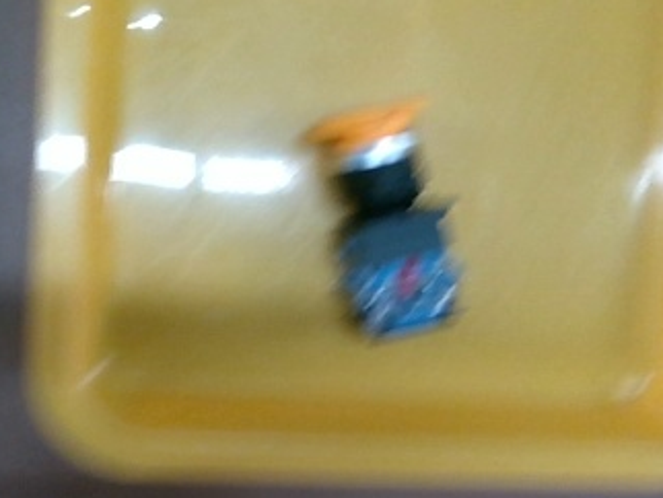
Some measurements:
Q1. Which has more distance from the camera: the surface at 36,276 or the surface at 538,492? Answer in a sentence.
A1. The surface at 538,492 sits farther back.

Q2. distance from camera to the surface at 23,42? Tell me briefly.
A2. Approximately 26.9 cm.

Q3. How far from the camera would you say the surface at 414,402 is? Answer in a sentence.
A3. It's about 30.9 cm away.

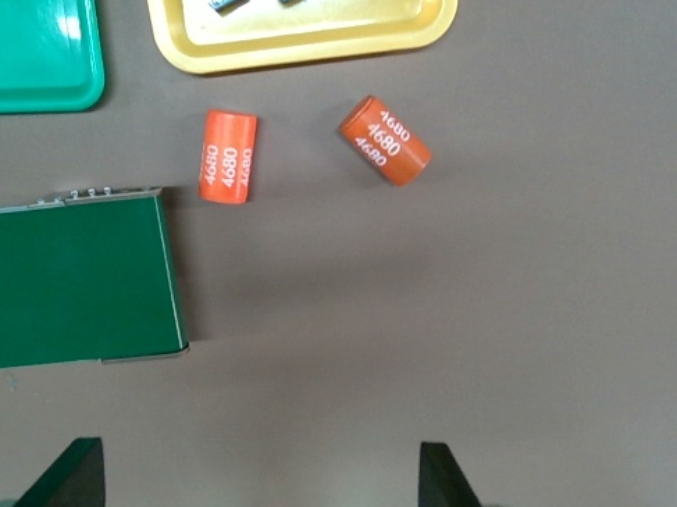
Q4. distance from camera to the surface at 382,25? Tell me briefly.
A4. Approximately 49.3 cm.

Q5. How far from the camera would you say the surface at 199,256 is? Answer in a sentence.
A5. It's about 54.6 cm away.

